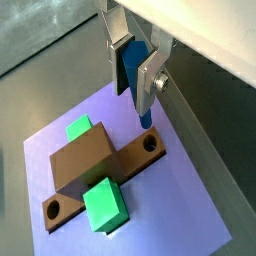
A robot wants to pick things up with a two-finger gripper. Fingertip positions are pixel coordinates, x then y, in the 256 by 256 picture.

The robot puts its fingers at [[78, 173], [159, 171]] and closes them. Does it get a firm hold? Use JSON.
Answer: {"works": false, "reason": "finger_hits_object"}

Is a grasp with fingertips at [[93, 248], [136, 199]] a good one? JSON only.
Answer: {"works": true}

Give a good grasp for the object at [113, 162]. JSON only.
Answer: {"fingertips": [[82, 127], [136, 180]]}

